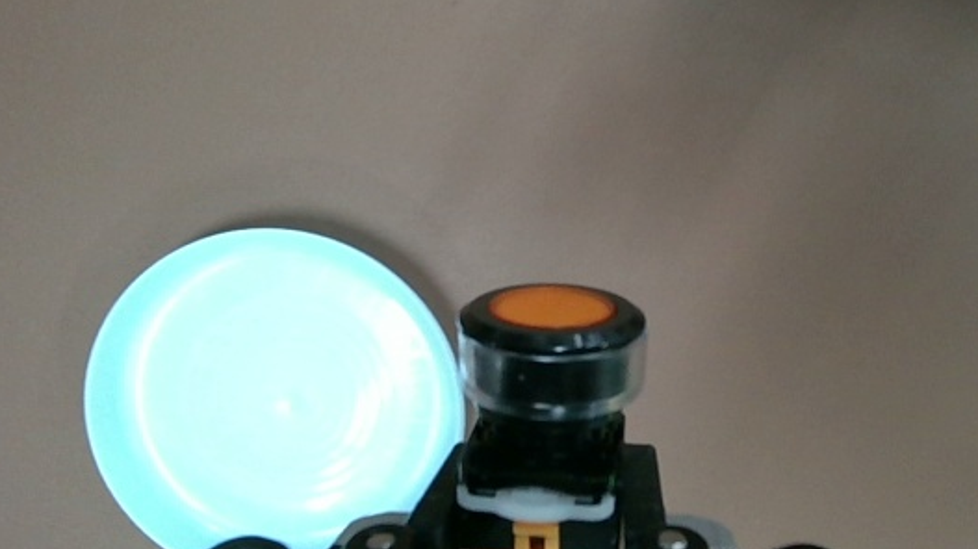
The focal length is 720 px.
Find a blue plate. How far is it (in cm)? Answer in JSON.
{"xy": [268, 390], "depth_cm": 36.8}
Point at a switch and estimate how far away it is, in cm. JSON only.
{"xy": [552, 397], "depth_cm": 12.3}
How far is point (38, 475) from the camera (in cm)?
37.3
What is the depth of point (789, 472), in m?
0.390
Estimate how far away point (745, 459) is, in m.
0.388
